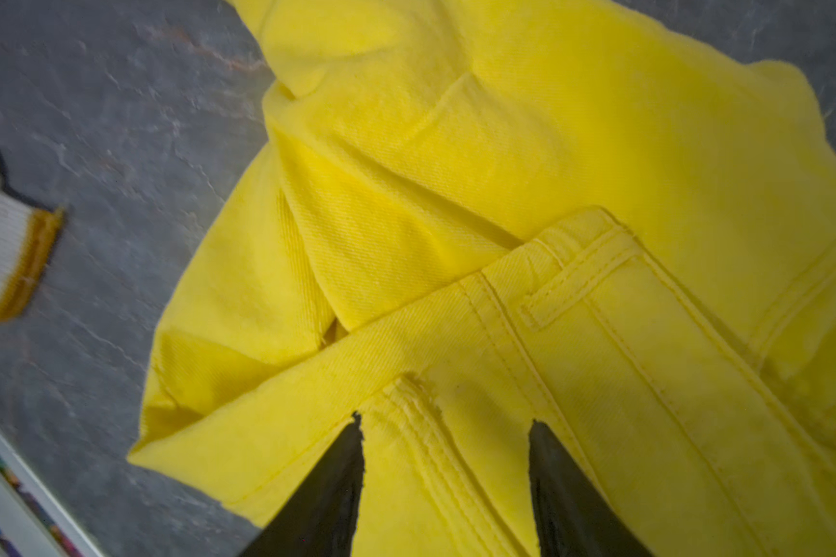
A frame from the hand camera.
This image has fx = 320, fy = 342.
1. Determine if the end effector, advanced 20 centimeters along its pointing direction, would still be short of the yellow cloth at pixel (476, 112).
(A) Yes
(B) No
B
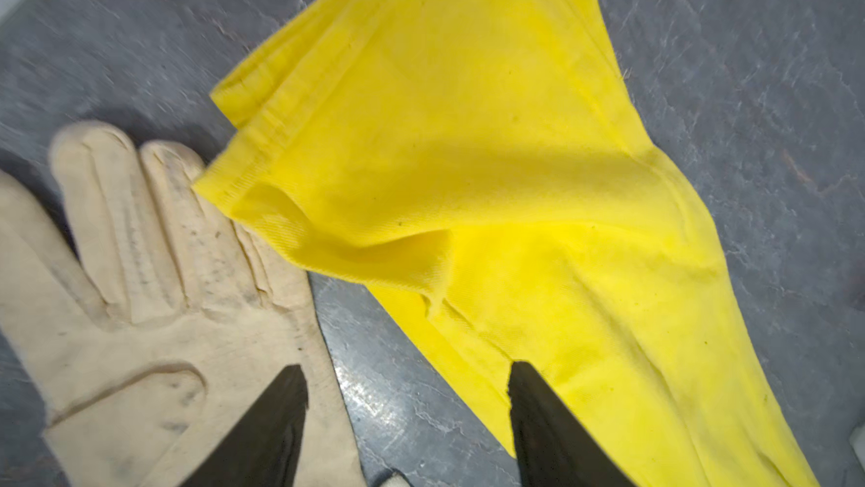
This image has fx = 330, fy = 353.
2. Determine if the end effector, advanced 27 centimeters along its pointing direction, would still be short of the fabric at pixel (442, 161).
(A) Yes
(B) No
B
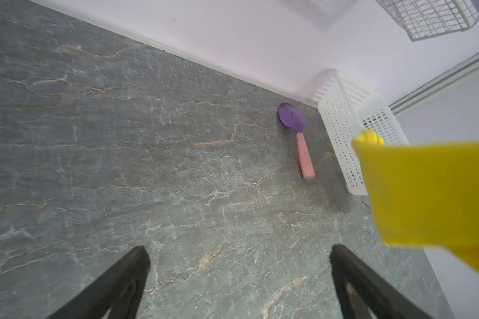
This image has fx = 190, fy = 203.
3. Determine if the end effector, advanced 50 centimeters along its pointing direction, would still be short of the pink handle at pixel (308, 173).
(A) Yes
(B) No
B
